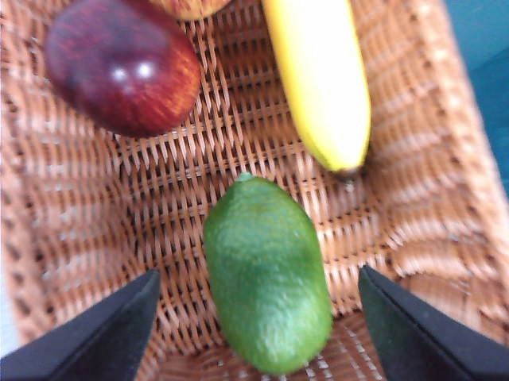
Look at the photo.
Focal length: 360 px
For the avocado versus the wicker basket seen at (413, 198) in the camera frame, the vertical direction is down.
The gripper lines up with the wicker basket seen at (413, 198) by moving to the right.
Which way the avocado moves to reach the wicker basket seen at (413, 198), left or right in the image: right.
